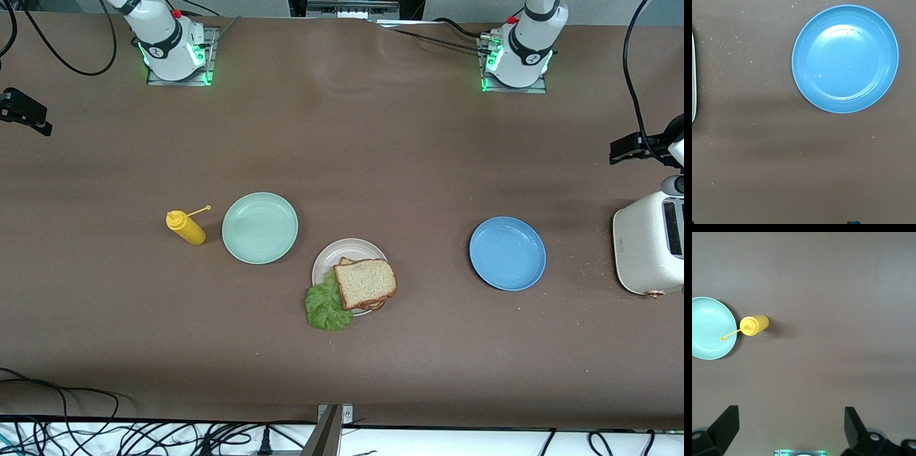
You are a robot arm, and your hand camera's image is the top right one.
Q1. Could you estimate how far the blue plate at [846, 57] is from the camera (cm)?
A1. approximately 49.1 cm

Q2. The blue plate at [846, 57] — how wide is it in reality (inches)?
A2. approximately 7.9 in

